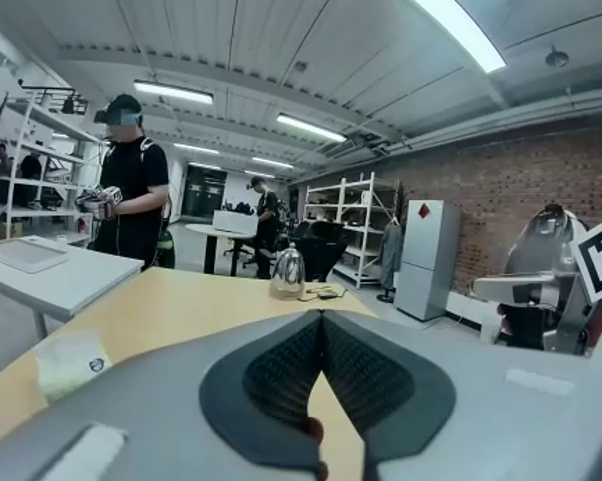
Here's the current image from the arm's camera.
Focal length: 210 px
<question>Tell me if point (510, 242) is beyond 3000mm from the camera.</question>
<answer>No</answer>
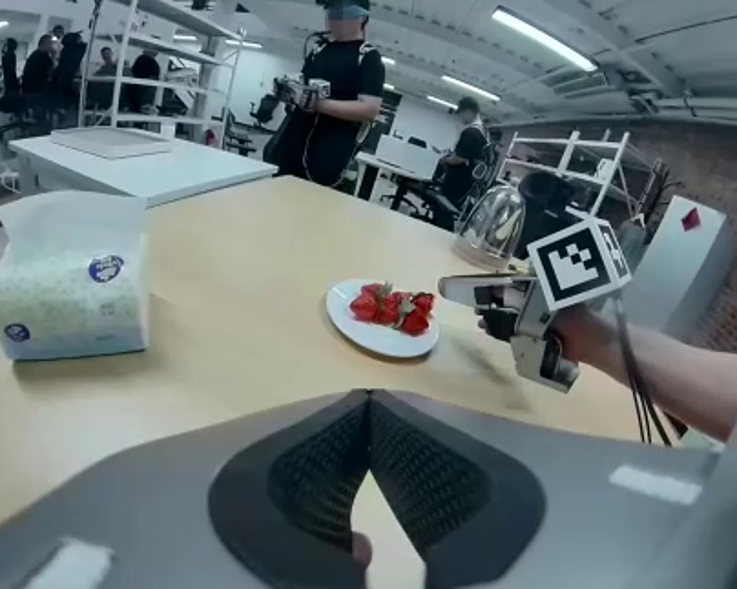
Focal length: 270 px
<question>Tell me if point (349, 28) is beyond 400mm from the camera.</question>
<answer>Yes</answer>
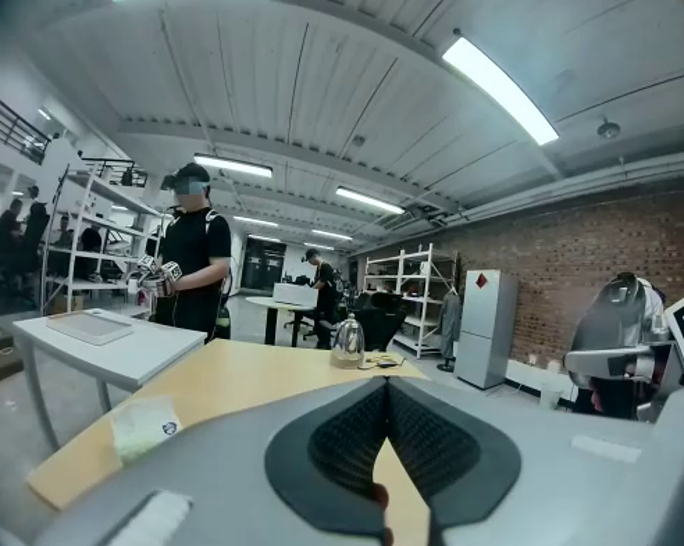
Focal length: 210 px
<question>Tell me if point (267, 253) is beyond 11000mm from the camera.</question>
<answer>No</answer>
